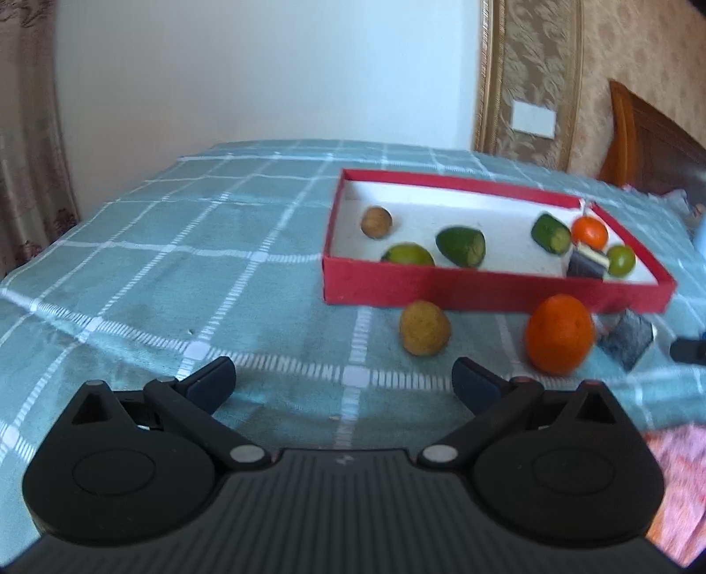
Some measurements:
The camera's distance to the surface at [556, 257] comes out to 261 millimeters.
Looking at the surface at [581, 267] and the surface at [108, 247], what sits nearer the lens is the surface at [581, 267].
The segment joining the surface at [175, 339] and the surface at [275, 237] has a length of 134 millimeters.
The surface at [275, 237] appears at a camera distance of 278 millimeters.
